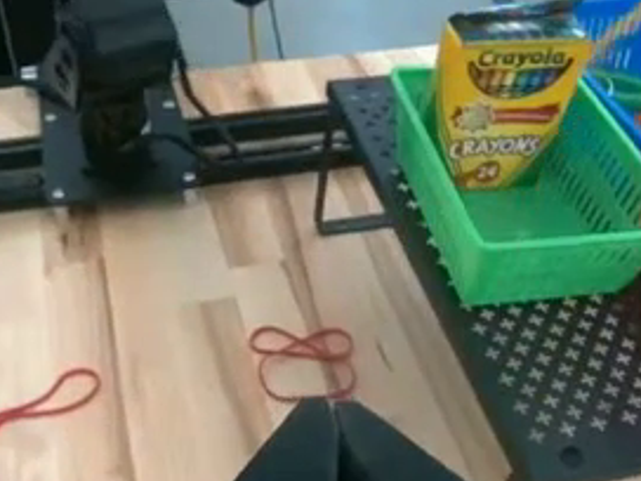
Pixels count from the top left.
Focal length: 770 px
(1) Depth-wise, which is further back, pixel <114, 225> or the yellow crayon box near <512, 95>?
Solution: pixel <114, 225>
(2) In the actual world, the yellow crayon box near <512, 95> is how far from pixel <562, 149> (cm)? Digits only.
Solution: 6.0
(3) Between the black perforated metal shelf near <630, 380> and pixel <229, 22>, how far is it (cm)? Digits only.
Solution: 235.0
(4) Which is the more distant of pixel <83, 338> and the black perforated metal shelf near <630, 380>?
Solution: pixel <83, 338>
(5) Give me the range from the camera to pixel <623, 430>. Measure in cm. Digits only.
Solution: 35.0
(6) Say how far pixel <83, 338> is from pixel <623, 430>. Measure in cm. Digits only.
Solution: 35.5
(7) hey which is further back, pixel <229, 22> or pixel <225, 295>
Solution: pixel <229, 22>
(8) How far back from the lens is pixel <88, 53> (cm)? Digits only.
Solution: 54.0
